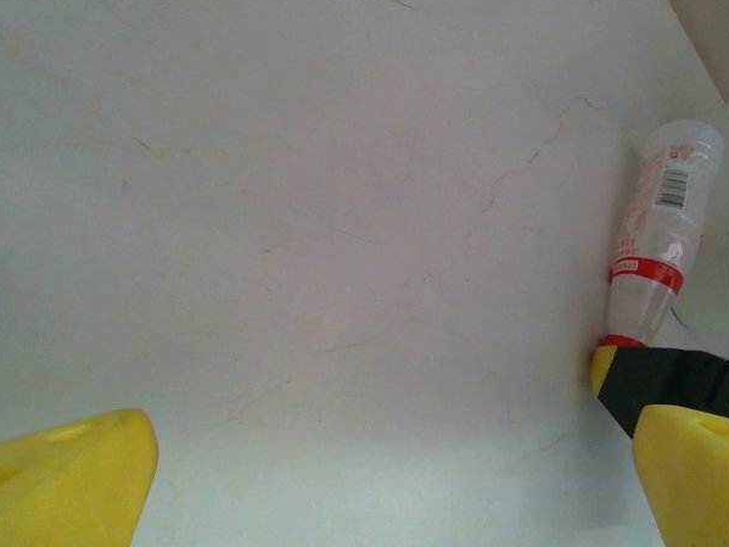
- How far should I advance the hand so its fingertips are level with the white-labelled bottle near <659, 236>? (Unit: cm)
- Something like 26.5 cm.
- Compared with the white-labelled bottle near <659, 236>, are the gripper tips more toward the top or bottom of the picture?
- The gripper tips are closer to the bottom edge than the white-labelled bottle near <659, 236>.
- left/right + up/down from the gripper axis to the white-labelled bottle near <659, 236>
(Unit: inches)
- The sideways and vertical offset from the gripper's axis to the white-labelled bottle near <659, 236> is 8.1 in right and 2.9 in down.
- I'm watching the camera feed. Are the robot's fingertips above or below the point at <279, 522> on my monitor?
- The robot's fingertips appear above the point at <279, 522> in the picture.
